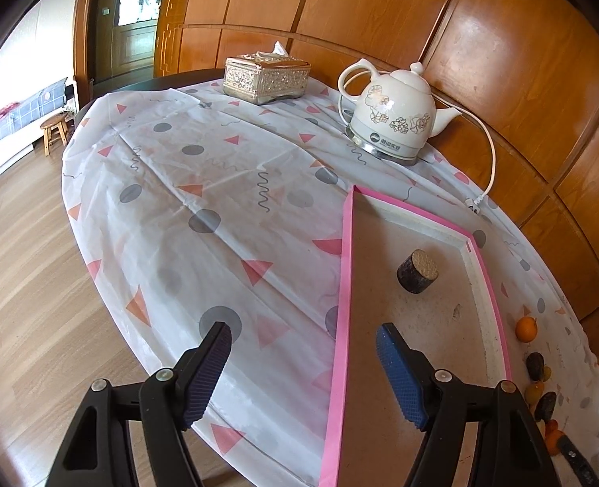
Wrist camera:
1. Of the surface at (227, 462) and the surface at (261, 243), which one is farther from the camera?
The surface at (261, 243).
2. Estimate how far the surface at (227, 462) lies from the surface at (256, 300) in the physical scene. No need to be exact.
13 cm.
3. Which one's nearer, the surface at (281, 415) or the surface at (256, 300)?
The surface at (281, 415).
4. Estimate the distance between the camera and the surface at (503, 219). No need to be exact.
39 cm.
